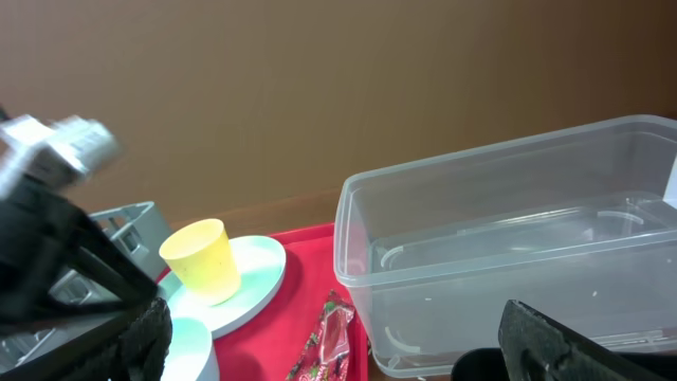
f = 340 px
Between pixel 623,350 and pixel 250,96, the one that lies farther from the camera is pixel 250,96.
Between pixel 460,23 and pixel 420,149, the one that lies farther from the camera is pixel 420,149.
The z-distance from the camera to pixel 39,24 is 0.56 m.
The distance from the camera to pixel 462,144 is 0.59 m.
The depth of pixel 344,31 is 0.53 m.
